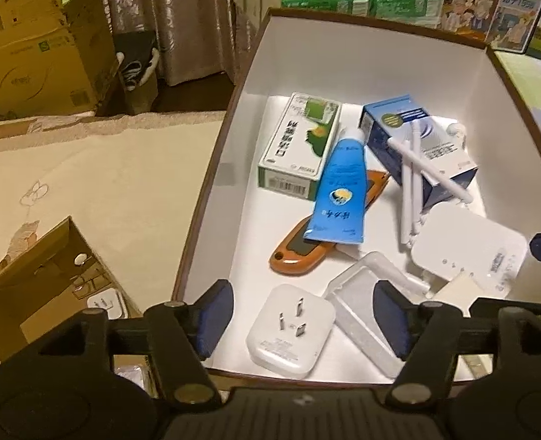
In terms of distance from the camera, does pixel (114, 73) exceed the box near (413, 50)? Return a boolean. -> true
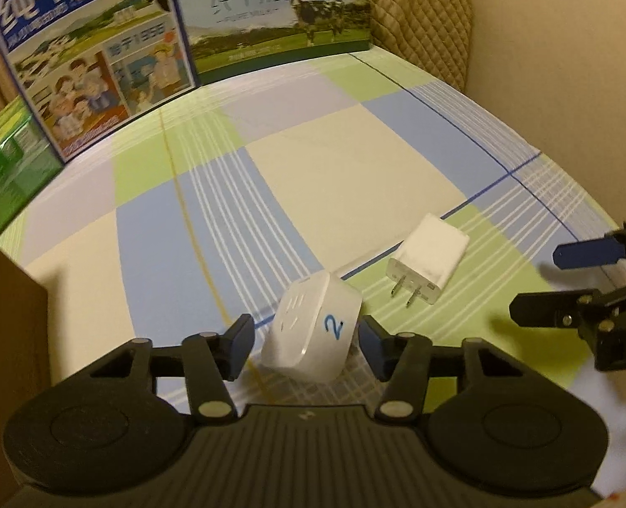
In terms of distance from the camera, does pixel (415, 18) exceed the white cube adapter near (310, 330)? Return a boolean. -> true
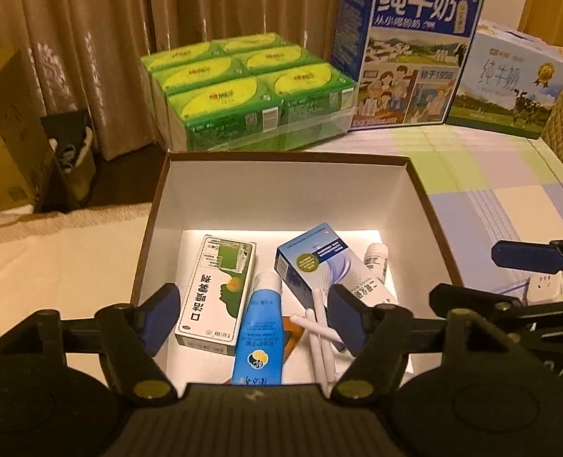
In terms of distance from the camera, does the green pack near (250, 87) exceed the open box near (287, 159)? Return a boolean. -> true
